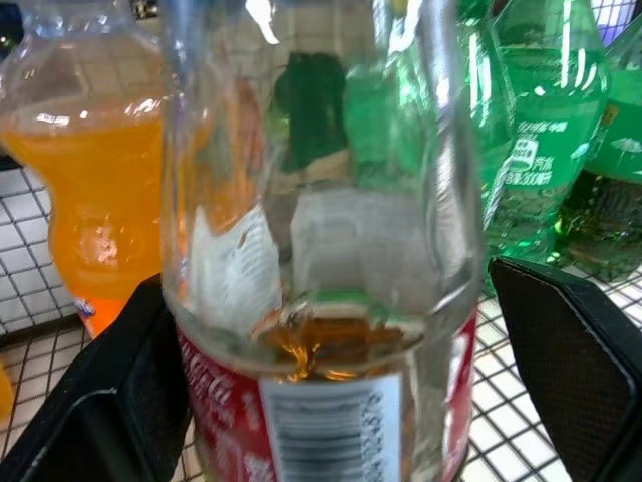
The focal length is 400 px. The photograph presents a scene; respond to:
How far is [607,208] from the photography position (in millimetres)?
201

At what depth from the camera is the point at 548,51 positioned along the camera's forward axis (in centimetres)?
15.4

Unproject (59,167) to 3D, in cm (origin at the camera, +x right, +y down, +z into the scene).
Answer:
(-6.9, -2.0, 10.4)

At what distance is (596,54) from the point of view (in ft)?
0.519

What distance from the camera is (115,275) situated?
120 millimetres

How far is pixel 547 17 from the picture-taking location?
0.494 ft

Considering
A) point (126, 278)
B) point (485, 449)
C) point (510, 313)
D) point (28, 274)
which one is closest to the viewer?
point (510, 313)

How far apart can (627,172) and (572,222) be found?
3.9 cm

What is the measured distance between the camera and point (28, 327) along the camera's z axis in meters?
0.218

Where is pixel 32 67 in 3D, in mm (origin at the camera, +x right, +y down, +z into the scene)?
(-71, -43, 97)

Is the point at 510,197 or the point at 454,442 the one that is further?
the point at 510,197

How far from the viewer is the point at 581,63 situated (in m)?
0.156

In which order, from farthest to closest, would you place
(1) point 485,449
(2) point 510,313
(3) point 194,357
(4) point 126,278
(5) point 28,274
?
(5) point 28,274 > (1) point 485,449 > (4) point 126,278 > (2) point 510,313 > (3) point 194,357

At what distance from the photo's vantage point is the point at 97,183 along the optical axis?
10.7cm

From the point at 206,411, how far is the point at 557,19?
0.588 ft

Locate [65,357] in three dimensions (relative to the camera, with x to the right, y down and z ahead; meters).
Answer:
(-0.130, 0.060, 0.201)

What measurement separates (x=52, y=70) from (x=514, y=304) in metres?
0.121

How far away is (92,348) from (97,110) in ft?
0.213

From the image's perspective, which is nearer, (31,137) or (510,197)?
(31,137)

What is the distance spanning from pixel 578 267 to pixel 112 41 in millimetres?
252

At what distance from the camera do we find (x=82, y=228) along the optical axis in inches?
4.55

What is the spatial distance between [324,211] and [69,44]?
83mm
